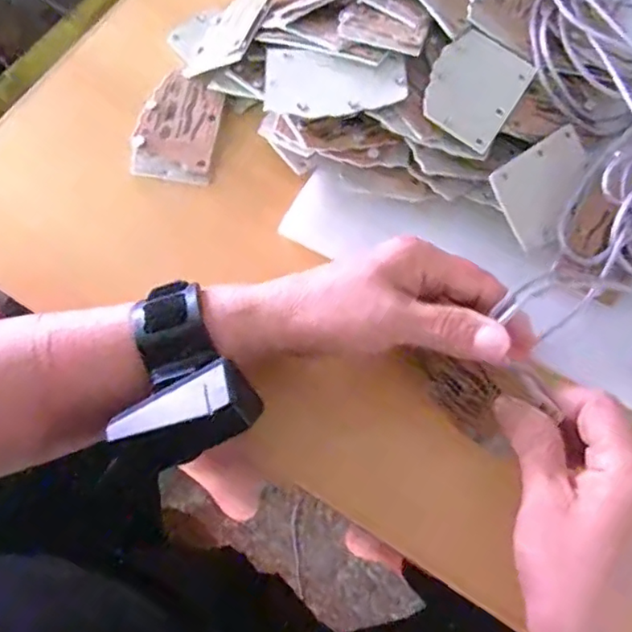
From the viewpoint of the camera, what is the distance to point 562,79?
0.39 meters

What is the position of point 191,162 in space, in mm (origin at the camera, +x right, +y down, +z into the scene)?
(-82, -101, 382)

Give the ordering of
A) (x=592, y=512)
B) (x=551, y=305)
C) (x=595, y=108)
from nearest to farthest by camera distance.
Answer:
1. (x=592, y=512)
2. (x=551, y=305)
3. (x=595, y=108)

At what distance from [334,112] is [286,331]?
5.64 inches

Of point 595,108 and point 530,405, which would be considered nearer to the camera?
point 530,405

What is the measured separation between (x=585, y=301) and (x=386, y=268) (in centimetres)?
14.3

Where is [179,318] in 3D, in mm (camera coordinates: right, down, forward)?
(-68, 1, 287)

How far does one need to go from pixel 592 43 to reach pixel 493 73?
83 mm

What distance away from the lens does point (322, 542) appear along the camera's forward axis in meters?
0.98

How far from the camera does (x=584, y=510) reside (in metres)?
0.25

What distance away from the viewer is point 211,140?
15.30 inches

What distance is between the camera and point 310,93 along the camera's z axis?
0.34 meters

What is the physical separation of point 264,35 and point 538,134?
186mm

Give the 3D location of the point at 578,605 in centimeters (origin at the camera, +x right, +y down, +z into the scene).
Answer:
(11.0, 12.2, 24.2)

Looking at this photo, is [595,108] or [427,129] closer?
[427,129]

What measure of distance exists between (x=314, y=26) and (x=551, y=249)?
204 mm

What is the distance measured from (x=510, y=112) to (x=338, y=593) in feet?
2.73

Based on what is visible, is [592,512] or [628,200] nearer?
[592,512]

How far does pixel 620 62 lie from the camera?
0.40 metres

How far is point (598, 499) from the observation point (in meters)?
0.25

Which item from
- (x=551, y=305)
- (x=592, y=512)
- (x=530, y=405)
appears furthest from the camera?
(x=551, y=305)

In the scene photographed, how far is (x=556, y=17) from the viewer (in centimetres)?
39.3

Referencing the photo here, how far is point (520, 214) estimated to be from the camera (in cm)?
35.1
